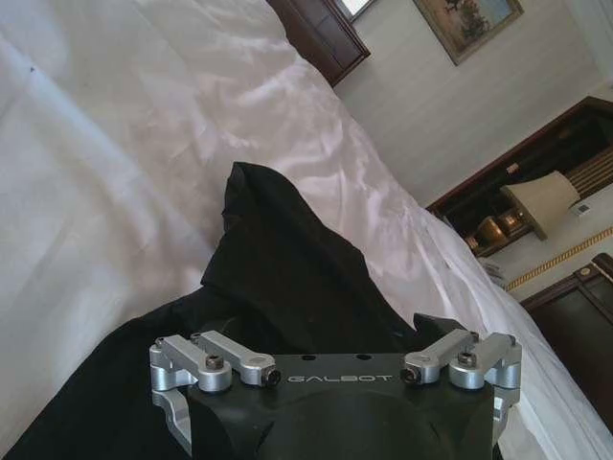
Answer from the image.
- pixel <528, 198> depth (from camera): 233cm
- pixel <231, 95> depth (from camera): 51cm
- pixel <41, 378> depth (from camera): 14cm
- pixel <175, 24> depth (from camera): 45cm
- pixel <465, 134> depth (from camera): 346cm
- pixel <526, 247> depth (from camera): 253cm
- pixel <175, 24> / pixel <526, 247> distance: 267cm
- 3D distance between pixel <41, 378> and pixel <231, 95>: 44cm
